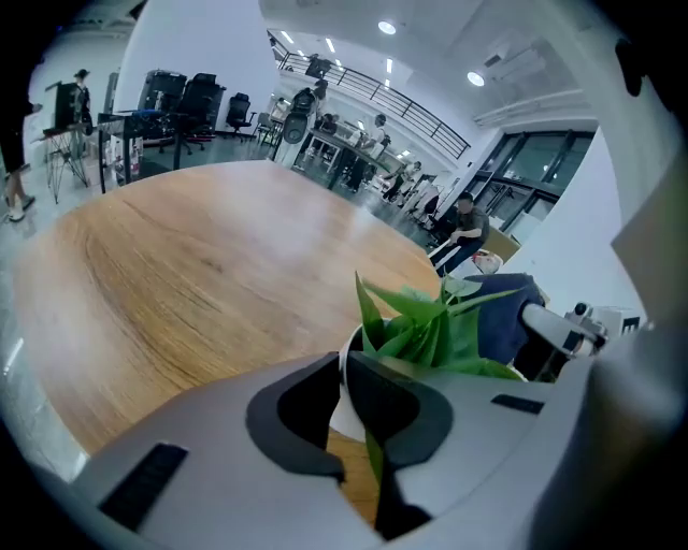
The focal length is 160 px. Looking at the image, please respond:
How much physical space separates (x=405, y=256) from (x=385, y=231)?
17.1 centimetres

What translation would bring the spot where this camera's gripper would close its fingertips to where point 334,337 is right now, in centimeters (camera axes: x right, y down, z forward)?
(-2.1, 4.0, 11.6)

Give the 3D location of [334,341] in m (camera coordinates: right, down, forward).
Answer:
(-0.013, 0.096, 0.222)

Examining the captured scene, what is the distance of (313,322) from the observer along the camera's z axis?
0.746 feet

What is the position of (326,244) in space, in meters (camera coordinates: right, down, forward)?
(-0.044, -0.074, 0.402)

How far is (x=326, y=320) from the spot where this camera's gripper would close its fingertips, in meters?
0.14

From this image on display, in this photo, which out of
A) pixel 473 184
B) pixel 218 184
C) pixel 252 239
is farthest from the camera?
pixel 473 184

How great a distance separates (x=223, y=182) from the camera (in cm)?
37.8

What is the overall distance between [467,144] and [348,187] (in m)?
5.07

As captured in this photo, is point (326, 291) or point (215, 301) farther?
point (326, 291)

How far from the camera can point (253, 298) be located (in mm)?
206

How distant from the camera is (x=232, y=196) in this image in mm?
354

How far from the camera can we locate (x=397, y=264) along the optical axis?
0.54 m

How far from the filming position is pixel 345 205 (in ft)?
2.39

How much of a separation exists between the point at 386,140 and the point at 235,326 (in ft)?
12.90

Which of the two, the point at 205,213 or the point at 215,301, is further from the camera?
the point at 205,213

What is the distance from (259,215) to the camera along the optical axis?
350 millimetres

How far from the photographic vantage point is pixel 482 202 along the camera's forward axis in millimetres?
3482

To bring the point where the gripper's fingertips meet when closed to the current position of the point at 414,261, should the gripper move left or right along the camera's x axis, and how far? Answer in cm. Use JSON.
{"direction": "right", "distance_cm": 29.4}

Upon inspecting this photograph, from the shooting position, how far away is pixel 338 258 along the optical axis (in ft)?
1.25

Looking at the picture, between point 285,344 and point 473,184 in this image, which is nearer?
point 285,344

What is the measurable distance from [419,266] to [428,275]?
5.1 centimetres

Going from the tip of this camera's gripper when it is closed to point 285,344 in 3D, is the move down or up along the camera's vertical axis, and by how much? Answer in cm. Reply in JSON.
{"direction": "down", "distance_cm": 3.3}

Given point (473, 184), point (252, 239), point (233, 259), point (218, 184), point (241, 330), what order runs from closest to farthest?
1. point (241, 330)
2. point (233, 259)
3. point (252, 239)
4. point (218, 184)
5. point (473, 184)

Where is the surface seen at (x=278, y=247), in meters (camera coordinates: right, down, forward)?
(-0.128, -0.052, 0.307)

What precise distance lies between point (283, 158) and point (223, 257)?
8.985ft

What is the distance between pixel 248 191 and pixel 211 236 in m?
0.25
